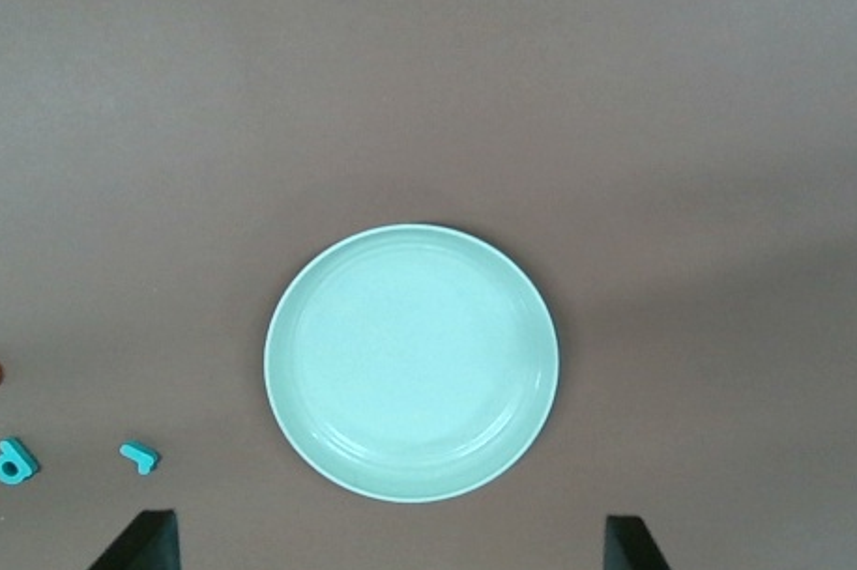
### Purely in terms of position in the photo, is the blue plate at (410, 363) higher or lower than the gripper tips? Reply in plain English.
In the photo, the blue plate at (410, 363) appears higher than the gripper tips.

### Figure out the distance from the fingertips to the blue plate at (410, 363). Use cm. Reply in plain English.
My estimate: 34.6 centimeters.

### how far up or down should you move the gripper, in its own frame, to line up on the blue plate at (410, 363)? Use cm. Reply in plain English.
Go 4.7 centimeters down.

